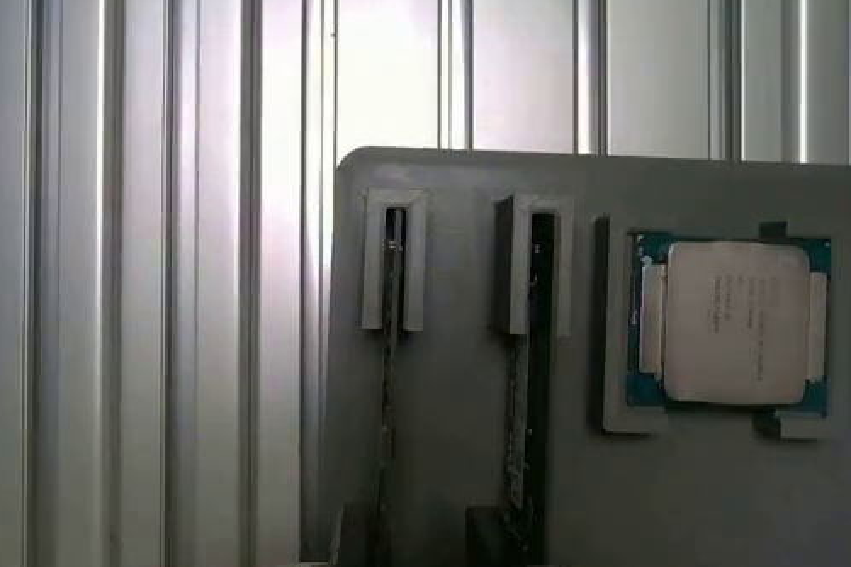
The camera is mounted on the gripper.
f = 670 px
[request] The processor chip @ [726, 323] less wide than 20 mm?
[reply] No.
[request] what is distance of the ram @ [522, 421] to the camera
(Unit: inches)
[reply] 6.8 in.
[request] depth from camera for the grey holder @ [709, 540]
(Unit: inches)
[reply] 7.3 in.
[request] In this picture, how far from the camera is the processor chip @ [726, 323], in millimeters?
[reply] 172 mm.
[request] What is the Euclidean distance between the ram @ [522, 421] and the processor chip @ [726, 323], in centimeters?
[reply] 5.9 cm.
